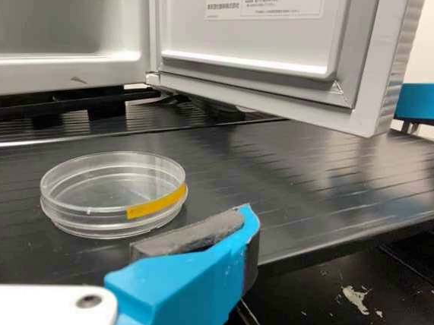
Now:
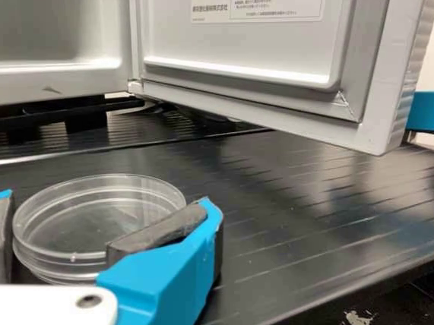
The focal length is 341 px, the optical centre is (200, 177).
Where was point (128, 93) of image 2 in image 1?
[145, 85]
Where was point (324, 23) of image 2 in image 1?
[323, 21]
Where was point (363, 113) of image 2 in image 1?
[356, 100]
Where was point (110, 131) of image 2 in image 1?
[128, 119]
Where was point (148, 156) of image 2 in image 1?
[162, 139]
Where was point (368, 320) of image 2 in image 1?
[363, 294]
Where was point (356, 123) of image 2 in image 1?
[350, 109]
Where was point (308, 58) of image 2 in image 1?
[309, 51]
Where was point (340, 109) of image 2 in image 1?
[336, 97]
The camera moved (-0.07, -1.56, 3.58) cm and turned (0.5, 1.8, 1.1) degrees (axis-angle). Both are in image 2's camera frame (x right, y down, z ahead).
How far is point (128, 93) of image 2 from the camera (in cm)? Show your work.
Same point in image 1: (145, 85)
Lens distortion: small
Without the rotation = (145, 85) rotated by (-0.5, -1.8, -1.1) degrees = (132, 89)
Shift in x = 132 − 128 = 4 px, too small to triangulate
Depth ≈ 48.7 cm
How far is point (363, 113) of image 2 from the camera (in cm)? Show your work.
Same point in image 1: (356, 100)
Lens distortion: small
Without the rotation = (356, 100) rotated by (-0.5, -1.8, -1.1) degrees = (341, 101)
Shift in x = 341 − 363 = -22 px
Pixels from centre = 341 − 200 = 141 px
Depth = (focal length × move right − pixels from centre × move ahead) ÷ shift = (341 × (-0.07) − 141 × 3.58) ÷ (-22) = (-23.87 − 504.78) ÷ (-22) = -528.65 ÷ (-22) = 24.0 cm
